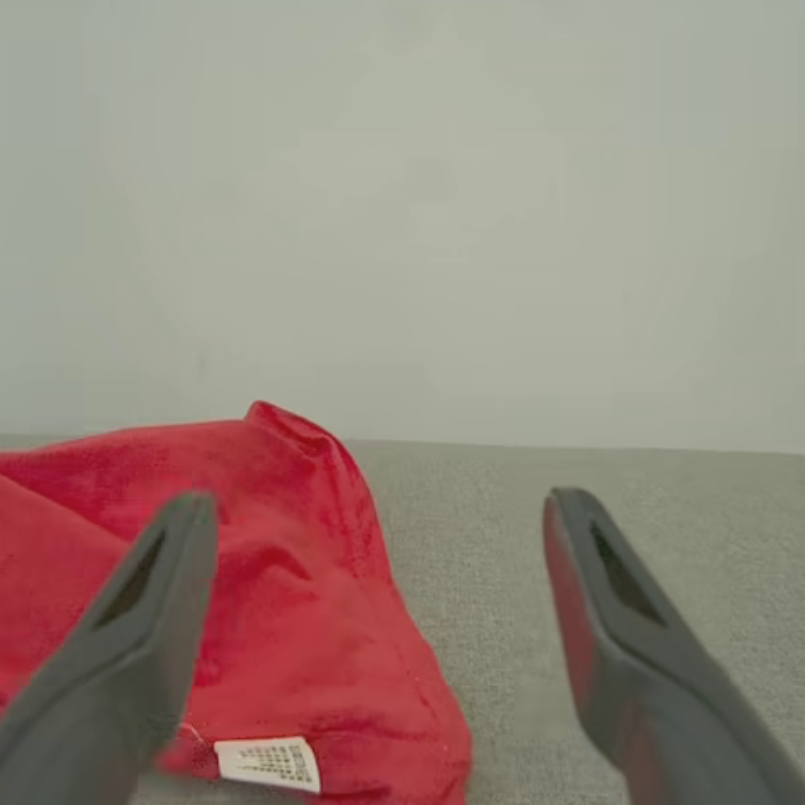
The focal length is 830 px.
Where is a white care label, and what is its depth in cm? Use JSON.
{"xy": [276, 760], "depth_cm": 22.5}
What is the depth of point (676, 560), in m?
0.38
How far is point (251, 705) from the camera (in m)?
0.25
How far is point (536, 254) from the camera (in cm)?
63.6
